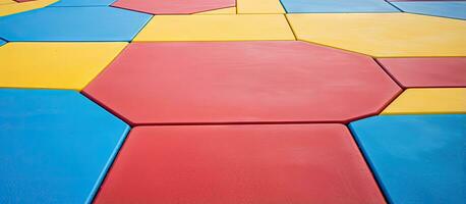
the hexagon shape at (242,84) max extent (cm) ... 58.0
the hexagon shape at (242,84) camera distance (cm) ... 75.3
